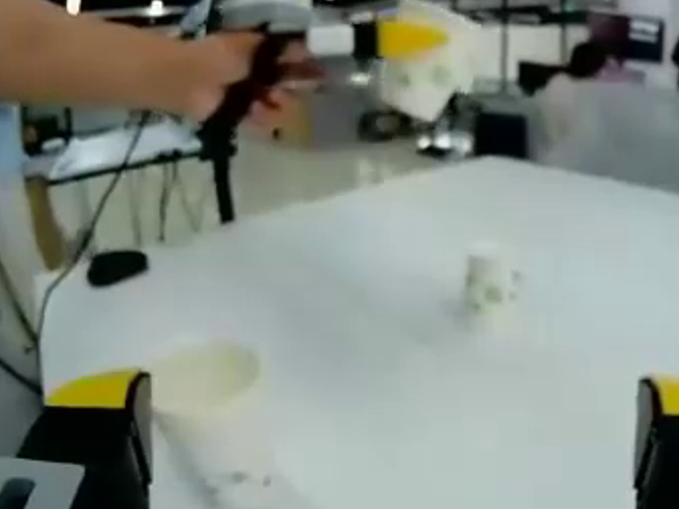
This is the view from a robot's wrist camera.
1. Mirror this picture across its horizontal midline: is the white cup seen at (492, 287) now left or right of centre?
right
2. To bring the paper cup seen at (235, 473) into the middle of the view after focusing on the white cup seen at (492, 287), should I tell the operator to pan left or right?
left
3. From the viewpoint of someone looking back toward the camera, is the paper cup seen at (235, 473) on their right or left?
right
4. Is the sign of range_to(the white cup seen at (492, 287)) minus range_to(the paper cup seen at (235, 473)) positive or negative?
positive
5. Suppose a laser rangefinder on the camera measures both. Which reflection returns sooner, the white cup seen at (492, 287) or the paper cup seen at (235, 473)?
the paper cup
